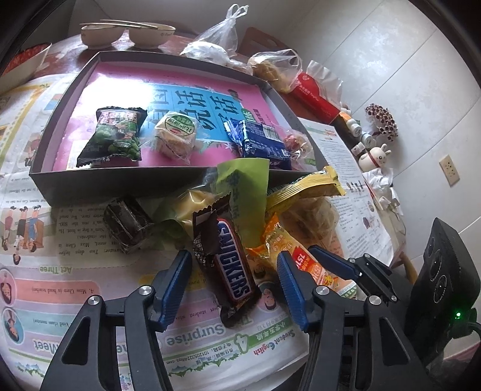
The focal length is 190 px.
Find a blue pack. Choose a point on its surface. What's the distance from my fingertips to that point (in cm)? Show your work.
Where the fingertips would meet: at (236, 254), depth ≈ 13.1 cm
Blue pack: at (258, 141), depth ≈ 17.7 cm
Ahead = object depth - fingertip depth = 17.7 - 13.1 = 4.6 cm
Right of the fingertips ≈ 2.2 cm
Down from the fingertips ≈ -9.9 cm
Straight-line distance = sqrt(ahead^2 + right^2 + down^2) = sqrt(4.6^2 + 2.2^2 + (-9.9)^2) = 11.1 cm
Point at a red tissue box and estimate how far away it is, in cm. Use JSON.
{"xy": [315, 99], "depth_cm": 44.6}
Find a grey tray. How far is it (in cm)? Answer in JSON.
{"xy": [90, 183], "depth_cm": 8.8}
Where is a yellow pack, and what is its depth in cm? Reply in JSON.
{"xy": [306, 186], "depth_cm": 16.2}
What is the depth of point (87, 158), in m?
0.096
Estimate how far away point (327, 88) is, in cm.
43.1
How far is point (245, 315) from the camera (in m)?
0.122
